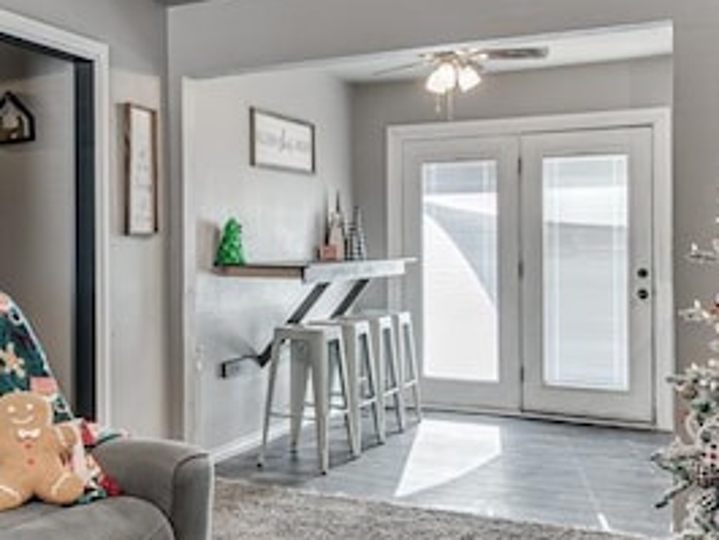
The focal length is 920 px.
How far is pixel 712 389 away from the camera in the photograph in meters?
2.98

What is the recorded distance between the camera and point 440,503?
14.1 ft

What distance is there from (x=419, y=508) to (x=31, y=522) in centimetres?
222

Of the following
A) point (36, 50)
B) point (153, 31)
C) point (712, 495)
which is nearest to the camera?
point (712, 495)

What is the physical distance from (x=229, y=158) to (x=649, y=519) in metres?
2.91

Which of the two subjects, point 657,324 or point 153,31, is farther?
point 657,324

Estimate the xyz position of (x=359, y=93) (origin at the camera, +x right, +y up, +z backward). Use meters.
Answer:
(-0.03, 1.32, -7.03)

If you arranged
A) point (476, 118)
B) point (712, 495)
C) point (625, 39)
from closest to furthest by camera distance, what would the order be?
point (712, 495) < point (625, 39) < point (476, 118)

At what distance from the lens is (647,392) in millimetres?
6284

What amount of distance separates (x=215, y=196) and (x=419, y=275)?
2254mm

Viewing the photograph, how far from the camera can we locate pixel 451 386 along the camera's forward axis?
6.85m

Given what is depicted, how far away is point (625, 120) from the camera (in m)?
6.35

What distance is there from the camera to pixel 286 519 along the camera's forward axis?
3904 mm

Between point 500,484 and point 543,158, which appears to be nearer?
point 500,484

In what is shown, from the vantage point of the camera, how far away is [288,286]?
596cm

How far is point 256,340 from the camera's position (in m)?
5.51

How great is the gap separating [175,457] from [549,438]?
3.72 meters

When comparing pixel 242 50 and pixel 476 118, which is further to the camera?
pixel 476 118

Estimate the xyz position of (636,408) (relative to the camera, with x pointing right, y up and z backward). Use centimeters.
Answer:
(178, -92, -628)

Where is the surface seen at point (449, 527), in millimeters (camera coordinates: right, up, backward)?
(360, -1080, -3857)

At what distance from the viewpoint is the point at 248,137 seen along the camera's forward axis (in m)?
5.52

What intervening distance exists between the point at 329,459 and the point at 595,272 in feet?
7.94

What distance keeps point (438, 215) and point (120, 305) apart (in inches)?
125
